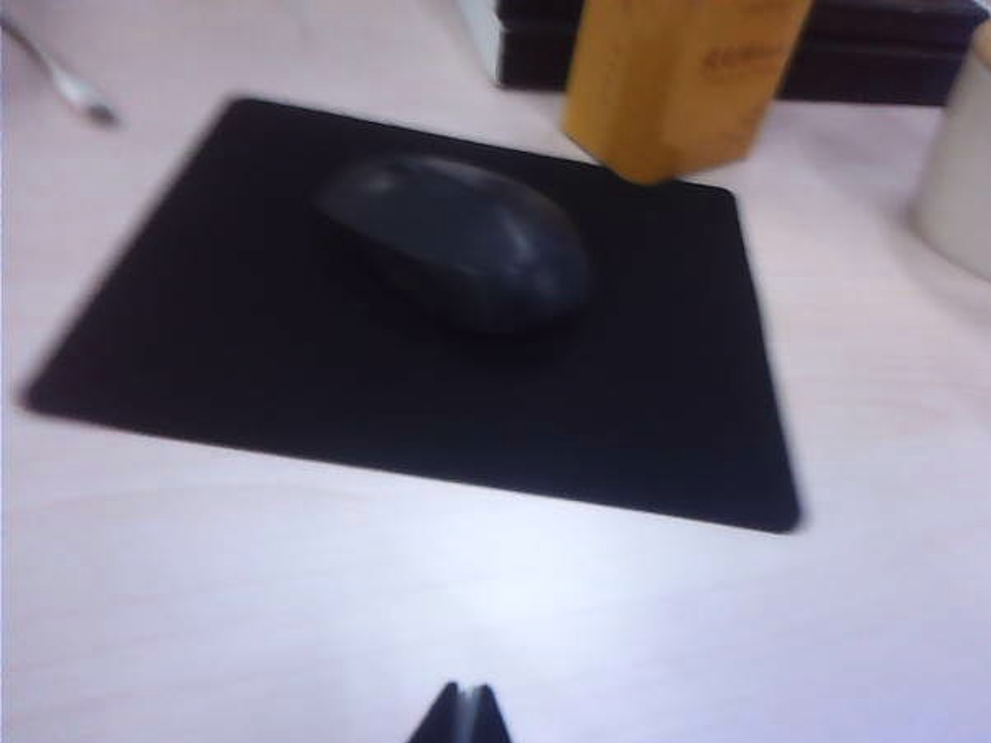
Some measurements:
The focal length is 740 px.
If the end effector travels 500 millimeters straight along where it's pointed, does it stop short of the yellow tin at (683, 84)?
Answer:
no
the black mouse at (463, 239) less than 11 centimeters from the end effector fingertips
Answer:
no
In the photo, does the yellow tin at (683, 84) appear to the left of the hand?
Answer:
no
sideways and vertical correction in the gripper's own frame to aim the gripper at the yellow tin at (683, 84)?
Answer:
right 64 millimeters / up 43 millimeters
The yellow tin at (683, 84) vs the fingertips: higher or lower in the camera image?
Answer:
higher
